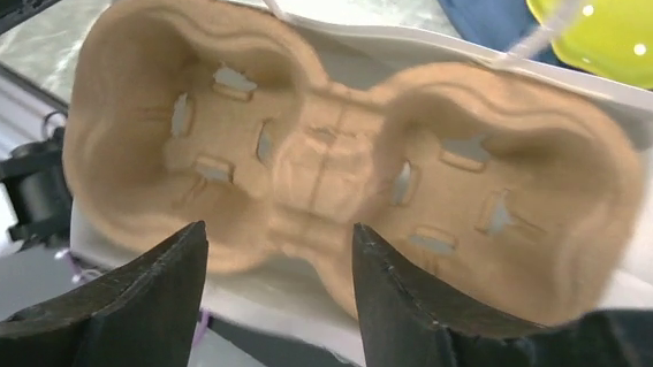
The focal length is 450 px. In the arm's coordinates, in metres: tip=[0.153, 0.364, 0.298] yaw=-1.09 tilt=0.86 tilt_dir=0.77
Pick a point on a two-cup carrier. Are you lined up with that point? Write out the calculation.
Two-cup carrier: at (342, 148)
Where the gripper would land, going straight down: (303, 223)
Offset right in the image ≈ 0.015 m
Offset up in the image ≈ 0.029 m
Image right, in the arm's axes = (cos(yaw), sin(yaw)) = (cos(-1.09), sin(-1.09)) = (0.462, -0.887)
Image up, in the arm's axes = (-sin(yaw), cos(yaw)) = (0.887, 0.462)
Move = offset right × image right + offset up × image up = 0.015 × (0.462, -0.887) + 0.029 × (0.887, 0.462) = (0.033, 0.000) m
Target = tip + move = (0.153, 0.364) + (0.033, 0.000) = (0.186, 0.364) m
Distance to move = √(0.033² + 0.000²) = 0.033 m
Lined up (within 0.02 m)? 0.033 ≥ 0.02, so no
